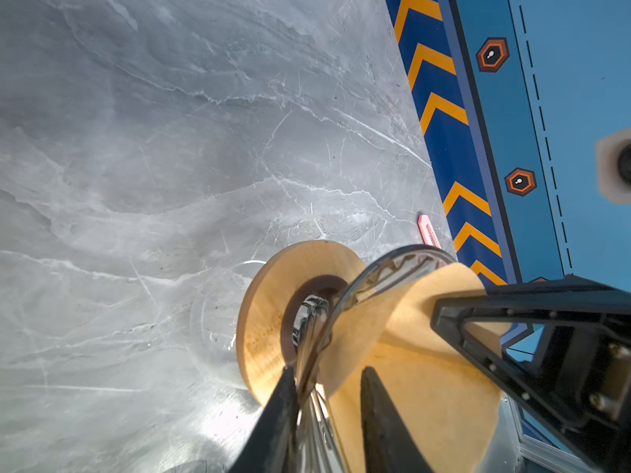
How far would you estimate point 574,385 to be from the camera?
112 millimetres

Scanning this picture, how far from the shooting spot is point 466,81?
435mm

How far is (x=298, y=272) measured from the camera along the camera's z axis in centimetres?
14.8

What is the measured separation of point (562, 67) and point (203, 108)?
470mm

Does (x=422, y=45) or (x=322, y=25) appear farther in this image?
(x=422, y=45)

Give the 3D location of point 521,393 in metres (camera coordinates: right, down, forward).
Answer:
(0.094, 0.067, 0.116)

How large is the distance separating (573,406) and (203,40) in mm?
353

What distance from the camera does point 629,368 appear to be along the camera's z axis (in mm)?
98

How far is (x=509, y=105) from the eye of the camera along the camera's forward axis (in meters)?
0.404

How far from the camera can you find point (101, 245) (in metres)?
0.203

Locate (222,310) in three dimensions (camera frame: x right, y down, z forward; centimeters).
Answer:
(-8.4, 6.3, 24.8)

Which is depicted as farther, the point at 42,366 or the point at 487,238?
the point at 487,238

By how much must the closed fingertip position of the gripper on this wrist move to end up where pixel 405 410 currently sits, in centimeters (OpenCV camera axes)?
(3.7, 2.5, 2.6)

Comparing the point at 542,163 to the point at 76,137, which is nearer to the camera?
the point at 76,137

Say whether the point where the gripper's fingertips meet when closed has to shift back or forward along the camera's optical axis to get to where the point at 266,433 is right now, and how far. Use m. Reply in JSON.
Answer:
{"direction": "back", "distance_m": 0.030}

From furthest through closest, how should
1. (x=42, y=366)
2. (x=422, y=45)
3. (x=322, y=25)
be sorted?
(x=422, y=45)
(x=322, y=25)
(x=42, y=366)

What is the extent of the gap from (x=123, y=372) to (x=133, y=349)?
0.015 m

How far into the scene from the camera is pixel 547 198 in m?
0.415

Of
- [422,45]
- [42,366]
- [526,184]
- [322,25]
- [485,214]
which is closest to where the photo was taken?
[42,366]

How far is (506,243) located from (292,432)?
1.841 ft

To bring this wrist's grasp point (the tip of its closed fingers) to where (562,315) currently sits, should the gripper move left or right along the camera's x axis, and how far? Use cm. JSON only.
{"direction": "right", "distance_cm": 10.4}

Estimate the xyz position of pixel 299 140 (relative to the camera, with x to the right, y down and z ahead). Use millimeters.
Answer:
(-17, -104, 306)

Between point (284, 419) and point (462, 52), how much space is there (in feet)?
1.790

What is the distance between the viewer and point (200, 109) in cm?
24.6

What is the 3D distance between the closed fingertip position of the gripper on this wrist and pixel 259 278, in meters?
0.063

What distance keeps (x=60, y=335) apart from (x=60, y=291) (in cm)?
2.8

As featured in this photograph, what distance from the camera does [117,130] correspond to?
211 mm
